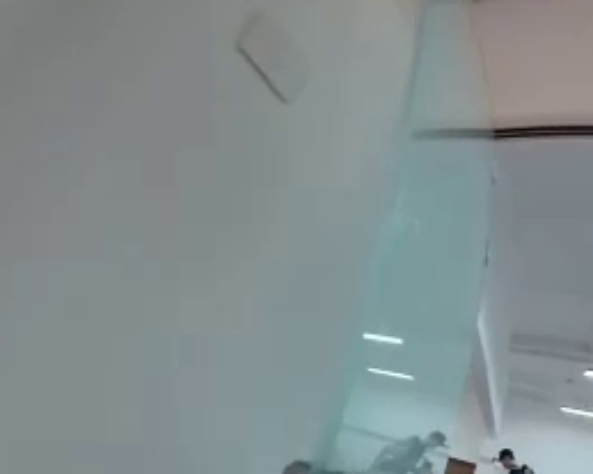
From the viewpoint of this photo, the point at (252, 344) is 36.8 cm away.
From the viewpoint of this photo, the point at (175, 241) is 30.7 cm away.
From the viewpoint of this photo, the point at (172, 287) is 29.8 cm away.
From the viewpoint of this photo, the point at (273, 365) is 39.1 cm away.
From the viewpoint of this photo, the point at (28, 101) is 21.4 cm away.
